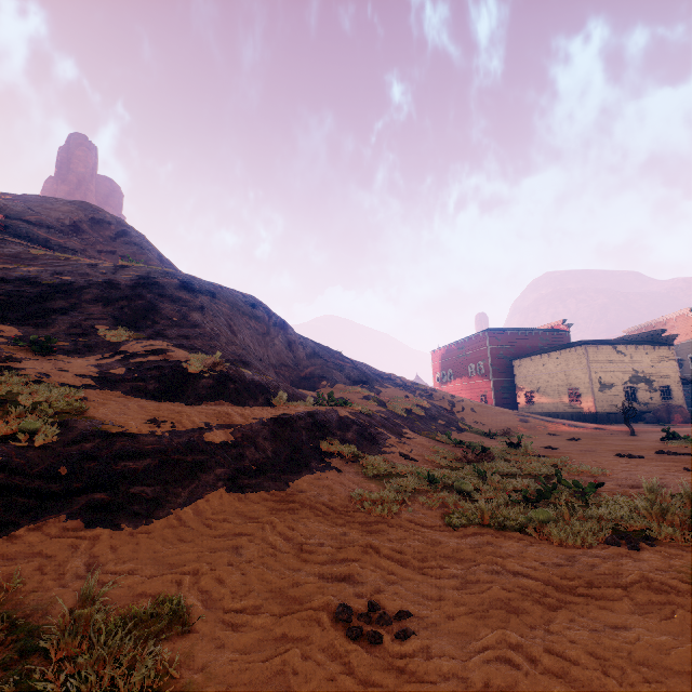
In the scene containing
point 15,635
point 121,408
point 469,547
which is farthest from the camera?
point 121,408

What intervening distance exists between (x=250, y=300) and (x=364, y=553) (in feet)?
70.8

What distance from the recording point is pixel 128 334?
1159 cm

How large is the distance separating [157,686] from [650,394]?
137 feet

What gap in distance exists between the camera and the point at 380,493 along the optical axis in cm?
613

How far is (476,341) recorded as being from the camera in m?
45.1

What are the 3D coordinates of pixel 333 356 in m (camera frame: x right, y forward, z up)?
(-0.94, 26.20, -0.78)

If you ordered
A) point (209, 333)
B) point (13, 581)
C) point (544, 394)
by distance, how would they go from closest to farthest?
point (13, 581)
point (209, 333)
point (544, 394)

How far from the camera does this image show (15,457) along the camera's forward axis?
14.4ft

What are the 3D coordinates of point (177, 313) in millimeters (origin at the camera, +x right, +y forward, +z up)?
(-7327, 15078, 1437)

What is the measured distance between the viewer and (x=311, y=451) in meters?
7.93

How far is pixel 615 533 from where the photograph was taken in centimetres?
455

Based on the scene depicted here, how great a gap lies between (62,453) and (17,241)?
22.0m

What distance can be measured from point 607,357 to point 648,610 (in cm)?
3595

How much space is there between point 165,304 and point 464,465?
528 inches

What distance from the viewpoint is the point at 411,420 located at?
54.4 feet

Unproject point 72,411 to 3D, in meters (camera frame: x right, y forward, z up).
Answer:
(-4.50, 5.70, -1.08)

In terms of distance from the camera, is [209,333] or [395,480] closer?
[395,480]

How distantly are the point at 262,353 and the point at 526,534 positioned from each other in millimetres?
17101

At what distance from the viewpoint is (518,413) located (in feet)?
87.4

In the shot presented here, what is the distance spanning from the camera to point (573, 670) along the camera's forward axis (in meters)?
2.22

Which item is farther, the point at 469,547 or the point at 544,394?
the point at 544,394

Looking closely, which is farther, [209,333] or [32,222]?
[32,222]
